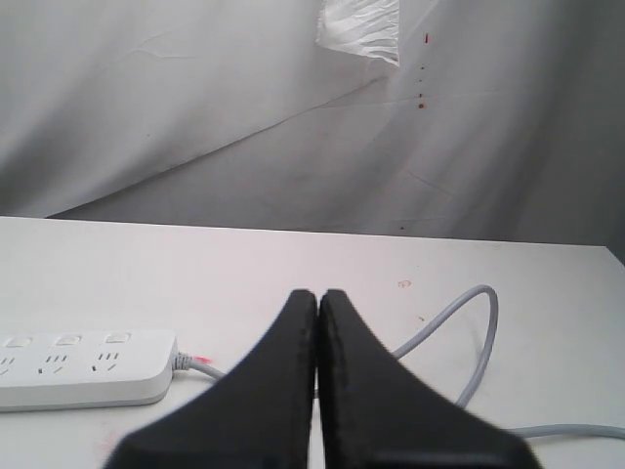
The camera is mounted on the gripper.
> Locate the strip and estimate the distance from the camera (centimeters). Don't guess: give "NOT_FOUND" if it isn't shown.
(78, 366), 38.9cm
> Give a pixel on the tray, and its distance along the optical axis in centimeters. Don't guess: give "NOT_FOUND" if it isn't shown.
NOT_FOUND
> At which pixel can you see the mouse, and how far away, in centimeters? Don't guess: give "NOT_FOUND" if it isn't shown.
NOT_FOUND
